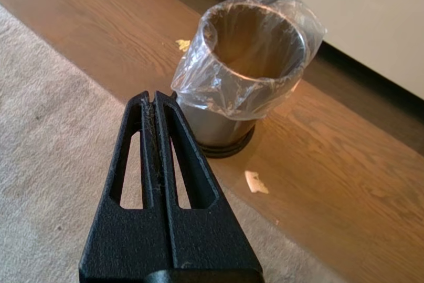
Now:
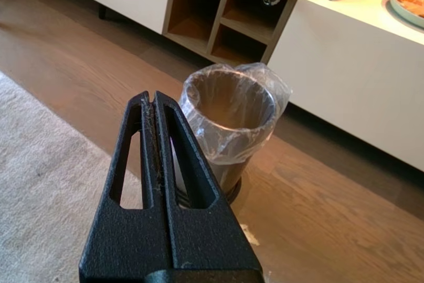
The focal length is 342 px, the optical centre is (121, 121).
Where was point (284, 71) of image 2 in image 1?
[316, 1]
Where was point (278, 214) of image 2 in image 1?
[291, 162]
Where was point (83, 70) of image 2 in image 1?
out of view
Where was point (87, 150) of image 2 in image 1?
[89, 90]
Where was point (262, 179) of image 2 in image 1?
[277, 123]
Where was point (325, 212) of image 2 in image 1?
[341, 159]
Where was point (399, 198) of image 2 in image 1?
[422, 145]
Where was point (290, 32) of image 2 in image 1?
out of view
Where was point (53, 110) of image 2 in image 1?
[51, 44]
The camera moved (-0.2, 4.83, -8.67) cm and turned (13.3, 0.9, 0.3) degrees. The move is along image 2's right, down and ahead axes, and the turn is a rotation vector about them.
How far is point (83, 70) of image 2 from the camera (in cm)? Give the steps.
Match in image 1: out of view, so can't triangulate
Depth ≈ 126.5 cm
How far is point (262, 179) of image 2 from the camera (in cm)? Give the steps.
Match in image 1: (277, 123)
Lens distortion: small
With the camera's turn undone = (277, 123) rotated by (-13.3, -0.9, -0.3) degrees = (275, 203)
Parallax in y = 203 - 179 = 24 px
Pixels from centre = 203 - 121 = 82 px
Depth = (focal length * move down - pixels from centre * move ahead) / parallax = (342 * 4.83 - 82 * (-8.67)) / 24 = (1651.86 - (-710.94)) / 24 = 2362.8 / 24 = 98.5 cm
